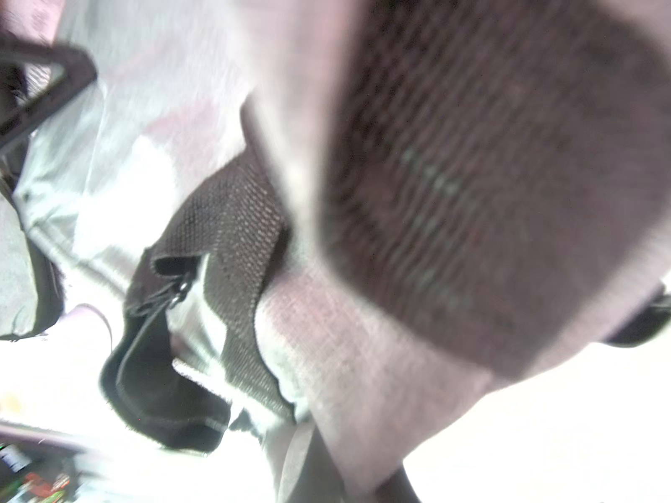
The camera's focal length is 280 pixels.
For my depth test, please say which of pixel (336, 432) and pixel (63, 465) is the farther object. Tell me briefly.
Answer:
Pixel (63, 465).
Measure pixel (51, 482) to pixel (632, 465), straight line. Tell me briefly.
Answer:
About 63.5 centimeters apart.
Please tell me the depth of pixel (570, 422) as seen from the camera. Tell me briefly.
Answer:
The camera is 22.0 centimeters from pixel (570, 422).
Does pixel (71, 298) lie farther from the camera than pixel (386, 459)? True or false?
Answer:
true
Determine whether pixel (632, 465) is positioned farther from the camera than pixel (51, 482). True or false?
Answer:
false
How far off is pixel (386, 459) from pixel (570, 422)? Tell me briefly.
Answer:
Straight line: 25.2 centimeters.
